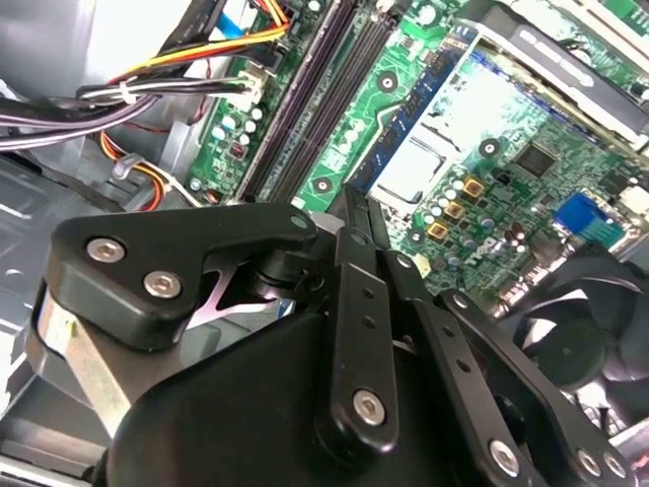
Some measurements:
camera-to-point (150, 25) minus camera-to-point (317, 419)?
17.1 centimetres.
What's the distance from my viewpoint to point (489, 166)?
25.2 centimetres.
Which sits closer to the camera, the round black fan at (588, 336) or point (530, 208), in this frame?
The round black fan at (588, 336).
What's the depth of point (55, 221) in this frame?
19.5 centimetres.
